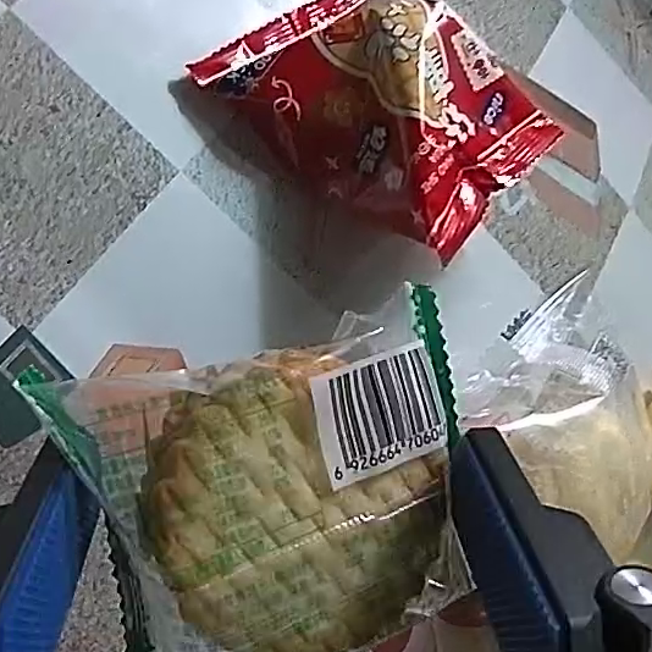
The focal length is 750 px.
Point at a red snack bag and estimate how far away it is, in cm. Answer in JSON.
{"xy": [377, 97], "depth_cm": 19.5}
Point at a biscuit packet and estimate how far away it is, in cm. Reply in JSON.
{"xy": [275, 493], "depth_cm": 10.9}
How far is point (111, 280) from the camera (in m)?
0.187
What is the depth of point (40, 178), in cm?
18.5
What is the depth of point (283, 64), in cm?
20.1
